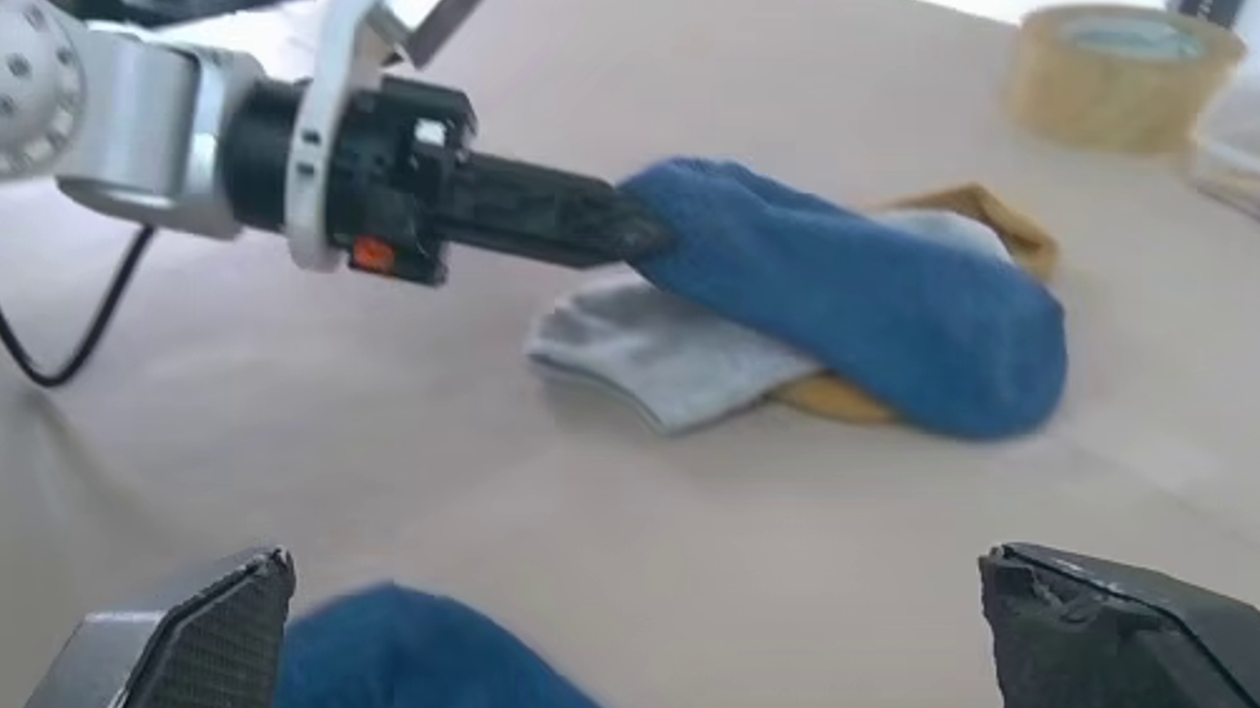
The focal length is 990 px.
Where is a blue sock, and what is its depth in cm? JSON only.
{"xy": [942, 330], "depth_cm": 34.6}
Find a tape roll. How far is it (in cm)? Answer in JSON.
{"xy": [1115, 79], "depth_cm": 50.2}
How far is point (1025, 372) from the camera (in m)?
0.345
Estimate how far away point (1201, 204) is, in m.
0.478
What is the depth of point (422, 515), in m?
0.313
